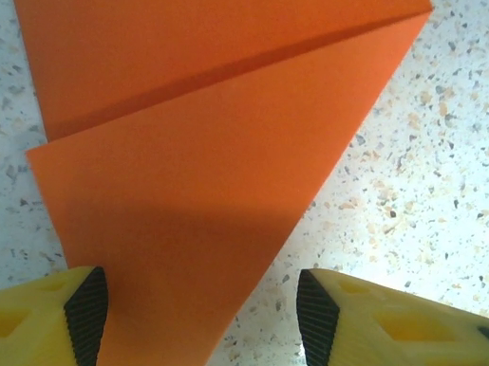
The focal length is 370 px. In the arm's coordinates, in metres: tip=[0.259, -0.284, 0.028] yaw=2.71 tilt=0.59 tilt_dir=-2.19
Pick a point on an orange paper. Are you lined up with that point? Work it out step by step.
Orange paper: pixel (212, 62)
Spot straight below the gripper: (200, 285)
Offset right in the picture ~ 0.004 m
Offset up in the picture ~ 0.061 m
Picture right, in the arm's axes = (cos(yaw), sin(yaw)) = (cos(2.71), sin(2.71)) = (-0.908, 0.418)
Picture up, in the arm's axes = (-sin(yaw), cos(yaw)) = (-0.418, -0.908)
Move = offset right * picture right + offset up * picture up = 0.004 * (-0.908, 0.418) + 0.061 * (-0.418, -0.908) = (-0.029, -0.054) m
Target = tip + move = (0.259, -0.284) + (-0.029, -0.054) = (0.230, -0.338) m
Length of the move = sqrt((-0.029)**2 + (-0.054)**2) = 0.061 m
Lined up (within 0.02 m)? 0.061 >= 0.02, so no
